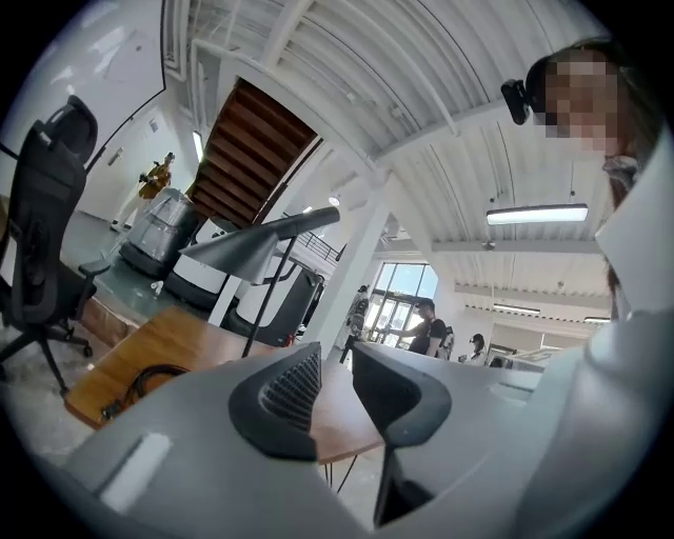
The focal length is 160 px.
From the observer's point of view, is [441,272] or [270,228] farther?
[441,272]

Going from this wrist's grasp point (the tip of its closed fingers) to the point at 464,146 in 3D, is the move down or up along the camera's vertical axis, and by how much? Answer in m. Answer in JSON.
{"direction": "up", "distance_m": 1.235}

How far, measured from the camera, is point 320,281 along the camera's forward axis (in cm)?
186.9

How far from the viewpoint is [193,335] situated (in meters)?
0.42

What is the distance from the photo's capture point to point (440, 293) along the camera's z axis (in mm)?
6077

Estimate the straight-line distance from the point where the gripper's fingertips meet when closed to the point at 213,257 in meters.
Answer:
0.23

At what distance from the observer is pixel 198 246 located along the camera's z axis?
0.666 ft

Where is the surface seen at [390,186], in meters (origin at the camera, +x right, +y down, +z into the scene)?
(0.705, -1.051, 1.868)

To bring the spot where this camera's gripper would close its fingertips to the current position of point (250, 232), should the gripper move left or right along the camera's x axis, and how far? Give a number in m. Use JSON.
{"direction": "left", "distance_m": 0.154}

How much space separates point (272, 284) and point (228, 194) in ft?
9.72

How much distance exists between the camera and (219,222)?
1.64 meters

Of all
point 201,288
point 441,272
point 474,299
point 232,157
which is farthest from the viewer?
point 474,299

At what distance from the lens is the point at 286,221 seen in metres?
0.30

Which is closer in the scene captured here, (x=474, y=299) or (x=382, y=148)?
(x=382, y=148)

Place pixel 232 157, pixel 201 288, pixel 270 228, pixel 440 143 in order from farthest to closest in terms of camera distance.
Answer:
pixel 232 157, pixel 201 288, pixel 440 143, pixel 270 228

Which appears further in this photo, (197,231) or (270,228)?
(197,231)

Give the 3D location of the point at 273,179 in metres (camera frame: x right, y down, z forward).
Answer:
(-0.945, -1.343, 2.139)

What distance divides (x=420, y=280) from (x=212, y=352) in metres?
8.11

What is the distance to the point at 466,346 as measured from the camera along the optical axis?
14.411 ft

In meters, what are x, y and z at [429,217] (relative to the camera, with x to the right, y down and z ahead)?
(1.537, -0.833, 2.333)

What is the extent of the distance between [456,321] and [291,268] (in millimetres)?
6492

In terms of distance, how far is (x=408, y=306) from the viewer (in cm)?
694.8

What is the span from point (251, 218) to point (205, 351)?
2730 millimetres

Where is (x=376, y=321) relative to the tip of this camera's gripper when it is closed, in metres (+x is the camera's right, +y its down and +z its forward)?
(2.038, 2.653, 7.505)

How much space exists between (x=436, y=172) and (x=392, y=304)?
6932mm

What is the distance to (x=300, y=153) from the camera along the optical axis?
1.87 m

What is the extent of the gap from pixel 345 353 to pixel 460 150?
8.727 feet
